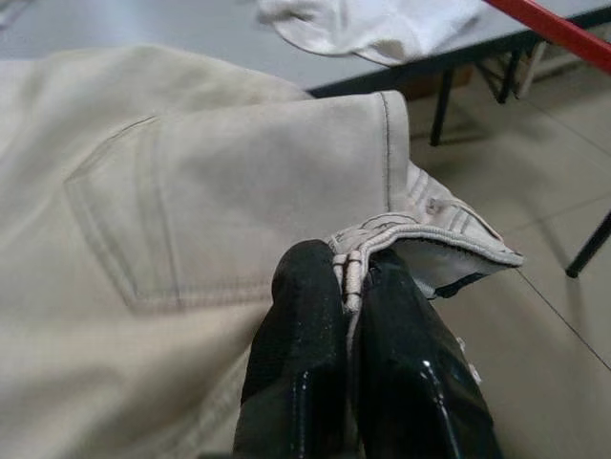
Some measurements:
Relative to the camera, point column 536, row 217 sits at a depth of 91.5 centimeters.
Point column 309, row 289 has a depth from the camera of 6.9 centimeters.
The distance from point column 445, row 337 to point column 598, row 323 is 99.1 centimeters.
